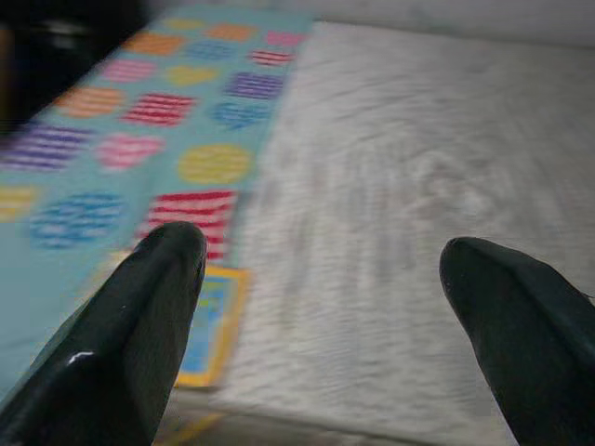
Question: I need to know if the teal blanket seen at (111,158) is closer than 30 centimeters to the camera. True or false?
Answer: false

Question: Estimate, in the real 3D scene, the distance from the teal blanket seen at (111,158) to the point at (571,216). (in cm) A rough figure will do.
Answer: about 82 centimeters

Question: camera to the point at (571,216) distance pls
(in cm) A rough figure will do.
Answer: about 64 centimeters

